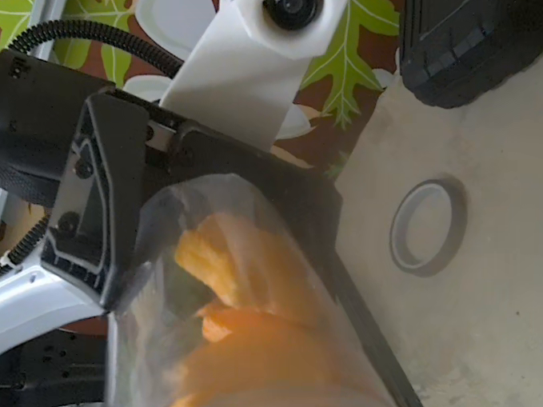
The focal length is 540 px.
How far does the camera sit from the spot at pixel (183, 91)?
Approximately 217 mm

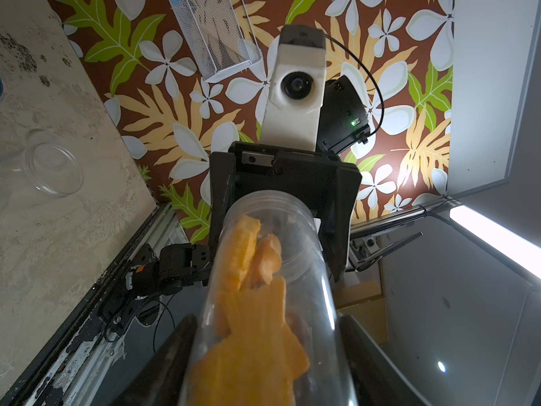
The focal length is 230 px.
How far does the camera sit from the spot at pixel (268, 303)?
Approximately 76 mm

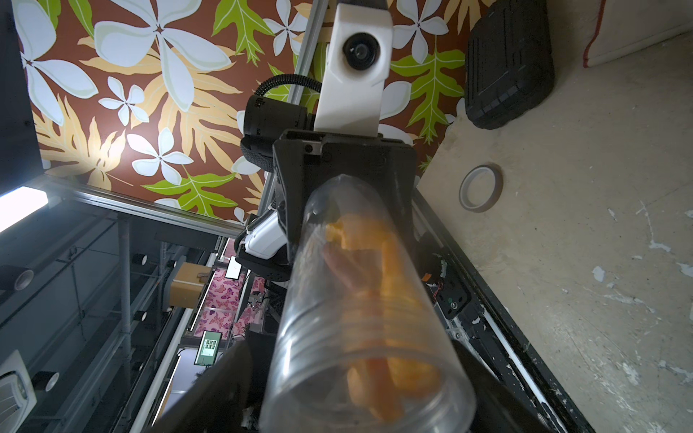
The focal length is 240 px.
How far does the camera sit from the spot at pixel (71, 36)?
Approximately 487 mm

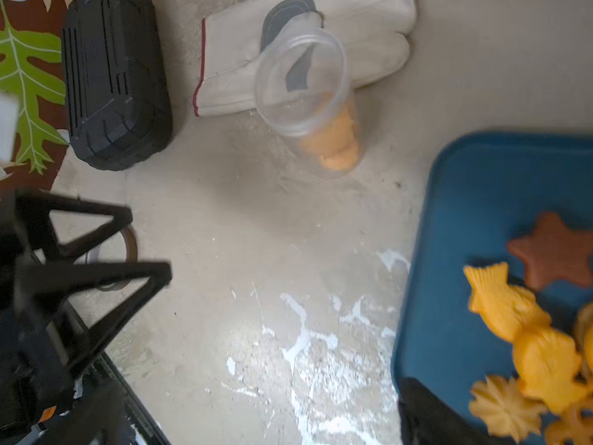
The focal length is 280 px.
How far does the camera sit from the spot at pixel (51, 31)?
Approximately 413 mm

